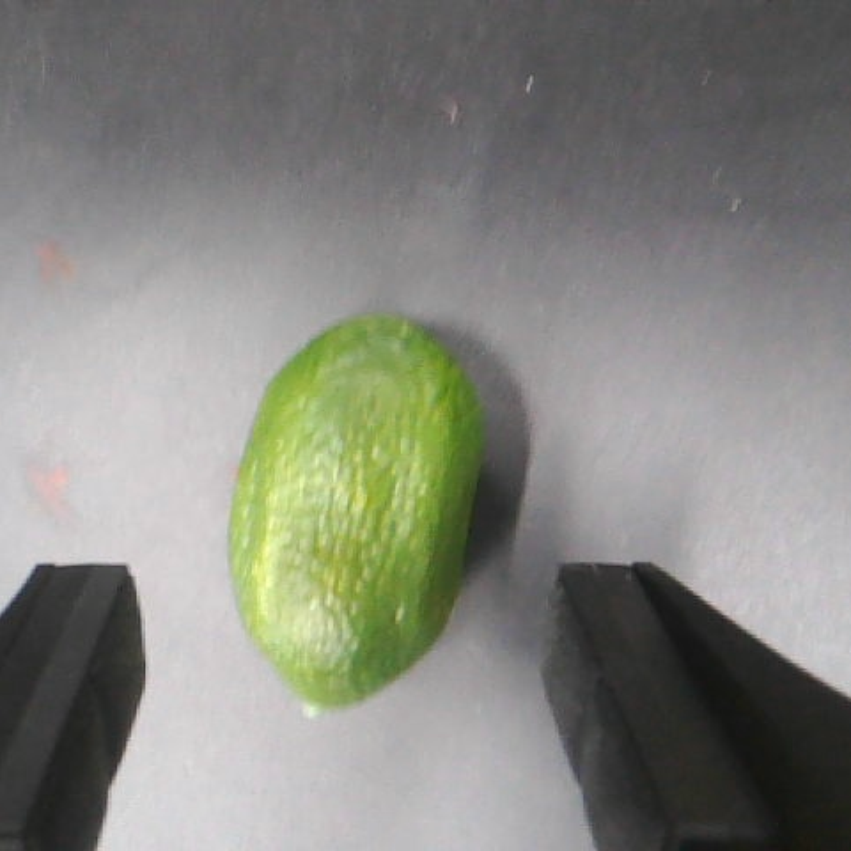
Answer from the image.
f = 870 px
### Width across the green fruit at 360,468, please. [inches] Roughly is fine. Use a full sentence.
The width of the green fruit at 360,468 is 2 inches.

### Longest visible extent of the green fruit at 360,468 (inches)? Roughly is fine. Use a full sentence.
Lengthwise, the green fruit at 360,468 comes in at around 3 inches.

